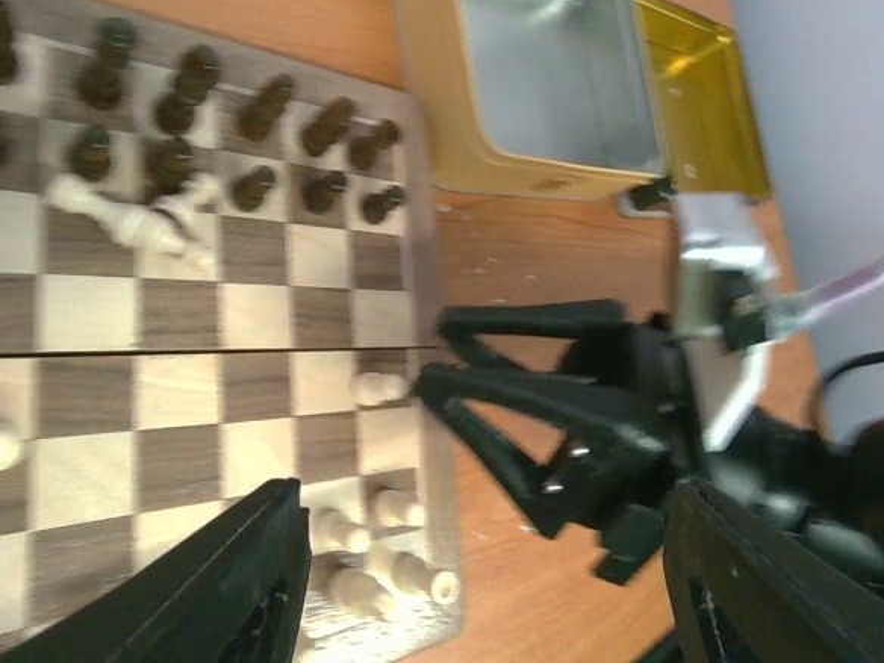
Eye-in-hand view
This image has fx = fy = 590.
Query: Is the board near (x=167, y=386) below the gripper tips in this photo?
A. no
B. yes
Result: A.
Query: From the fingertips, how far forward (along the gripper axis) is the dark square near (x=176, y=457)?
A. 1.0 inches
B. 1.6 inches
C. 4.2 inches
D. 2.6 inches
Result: C.
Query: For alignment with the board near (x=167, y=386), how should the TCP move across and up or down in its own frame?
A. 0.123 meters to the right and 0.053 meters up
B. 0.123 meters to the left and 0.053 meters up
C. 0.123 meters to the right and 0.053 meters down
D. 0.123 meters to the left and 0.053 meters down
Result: D.
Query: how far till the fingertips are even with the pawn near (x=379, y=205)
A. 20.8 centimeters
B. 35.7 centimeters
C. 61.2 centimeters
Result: A.
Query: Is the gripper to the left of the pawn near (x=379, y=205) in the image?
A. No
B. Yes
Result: A.
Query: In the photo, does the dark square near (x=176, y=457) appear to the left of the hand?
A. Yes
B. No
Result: A.
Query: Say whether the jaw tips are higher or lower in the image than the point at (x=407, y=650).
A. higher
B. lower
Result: A.
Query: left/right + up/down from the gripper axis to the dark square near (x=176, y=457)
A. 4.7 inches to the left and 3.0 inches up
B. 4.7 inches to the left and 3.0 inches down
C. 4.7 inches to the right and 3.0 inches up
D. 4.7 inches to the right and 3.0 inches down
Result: B.
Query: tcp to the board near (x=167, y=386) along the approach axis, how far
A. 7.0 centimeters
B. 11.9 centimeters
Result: B.
